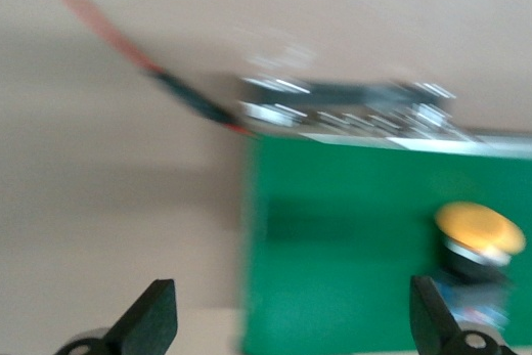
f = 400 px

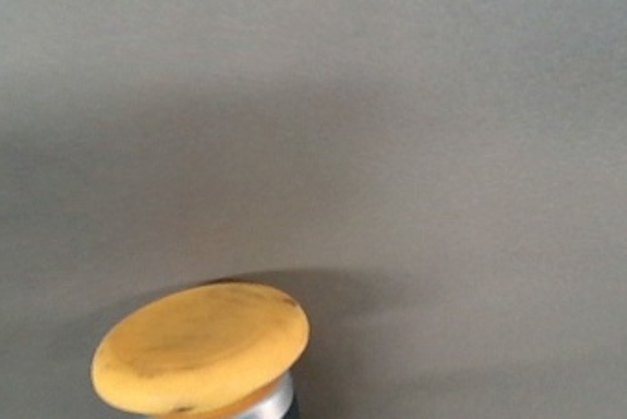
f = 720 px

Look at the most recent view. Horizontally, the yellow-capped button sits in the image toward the left.
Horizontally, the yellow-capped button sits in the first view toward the right.
